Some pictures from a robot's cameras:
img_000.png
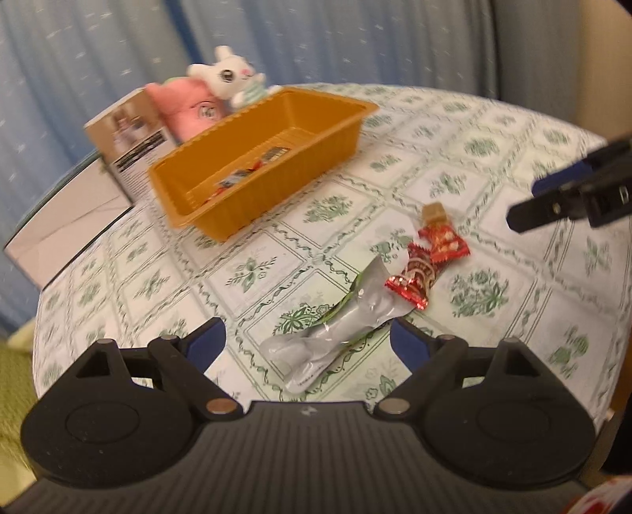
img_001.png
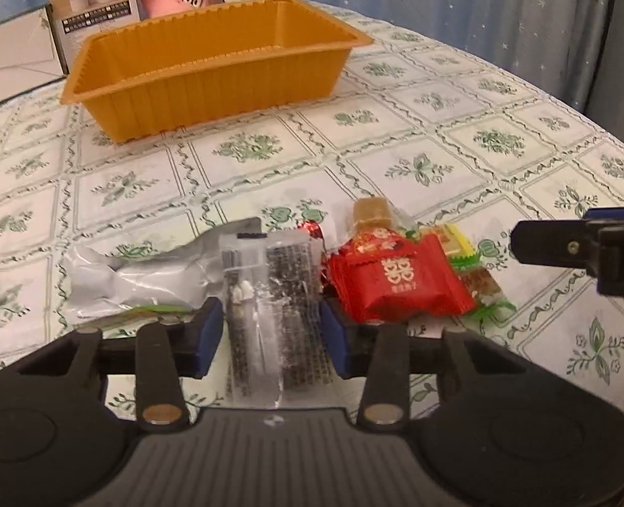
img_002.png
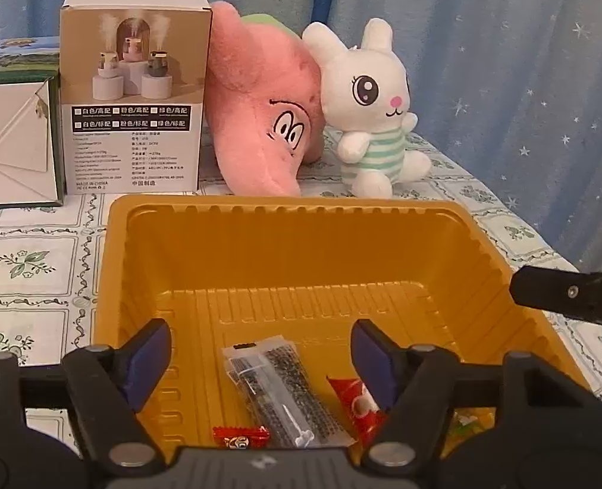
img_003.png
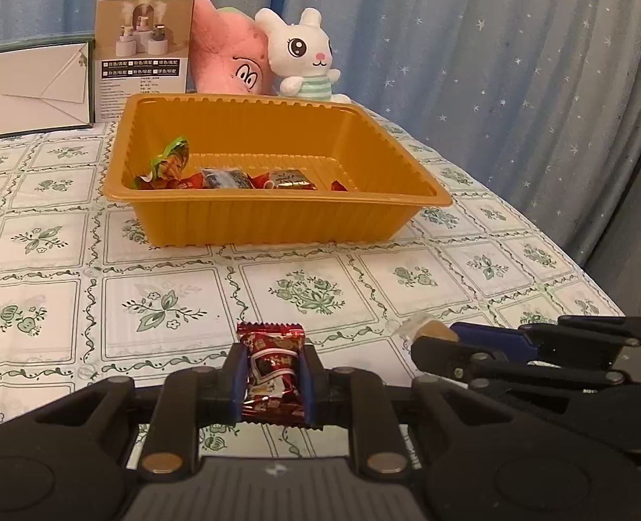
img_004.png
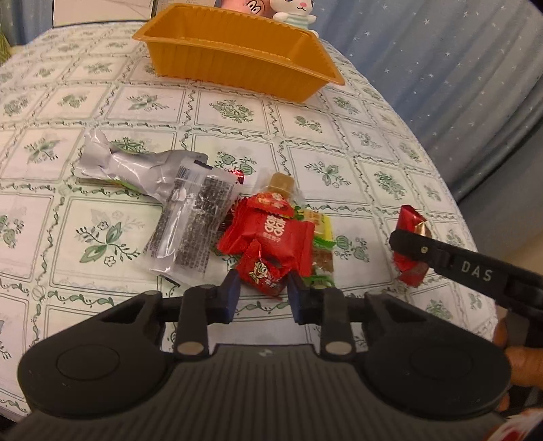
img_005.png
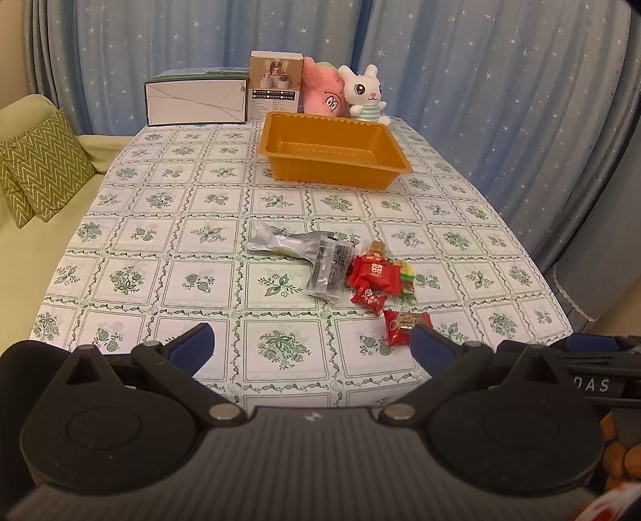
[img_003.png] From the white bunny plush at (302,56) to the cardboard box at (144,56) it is 0.22 metres.
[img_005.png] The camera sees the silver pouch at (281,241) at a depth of 0.39 metres.
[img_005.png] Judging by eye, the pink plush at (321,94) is 0.71 metres from the camera.
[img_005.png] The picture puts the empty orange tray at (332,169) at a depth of 0.50 metres.
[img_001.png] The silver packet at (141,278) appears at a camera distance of 0.17 metres.
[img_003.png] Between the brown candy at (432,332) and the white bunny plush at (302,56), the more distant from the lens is the white bunny plush.
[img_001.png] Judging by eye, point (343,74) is 0.38 metres from the camera.
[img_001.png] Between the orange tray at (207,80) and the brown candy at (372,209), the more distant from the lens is the orange tray.
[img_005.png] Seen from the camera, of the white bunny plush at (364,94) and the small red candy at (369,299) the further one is the white bunny plush.
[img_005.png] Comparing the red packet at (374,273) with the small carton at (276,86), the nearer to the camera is the red packet.
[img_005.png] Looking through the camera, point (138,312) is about 0.30 metres away.
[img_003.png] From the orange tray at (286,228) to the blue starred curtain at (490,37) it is 0.81 metres.
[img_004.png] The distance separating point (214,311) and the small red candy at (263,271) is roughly 0.07 metres.
